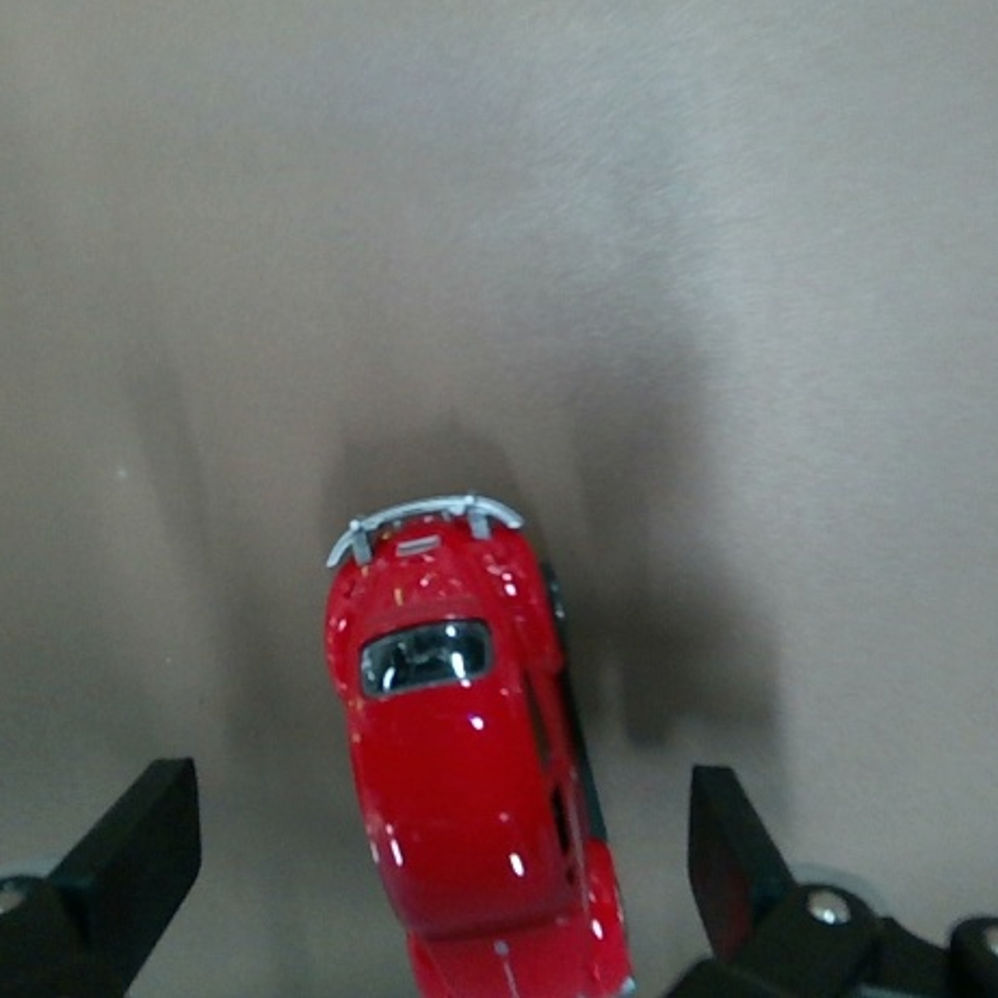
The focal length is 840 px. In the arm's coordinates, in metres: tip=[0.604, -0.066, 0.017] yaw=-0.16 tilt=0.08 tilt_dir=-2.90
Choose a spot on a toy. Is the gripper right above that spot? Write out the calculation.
Toy: at (462, 760)
Spot straight below the gripper: (452, 786)
Gap right in the picture ≈ 0.006 m
Gap up in the picture ≈ 0.019 m
Picture right, in the arm's axes = (cos(yaw), sin(yaw)) = (cos(-0.16), sin(-0.16)) = (0.987, -0.159)
Picture up, in the arm's axes = (-sin(yaw), cos(yaw)) = (0.159, 0.987)
Move = gap right * picture right + gap up * picture up = 0.006 * (0.987, -0.159) + 0.019 * (0.159, 0.987) = (0.009, 0.018) m
Goal = tip + move = (0.604, -0.066) + (0.009, 0.018) = (0.613, -0.048) m
Length of the move = sqrt(0.009^2 + 0.018^2) = 0.02012 m
Lined up (within 0.02 m)? 0.02012 >= 0.02, so no
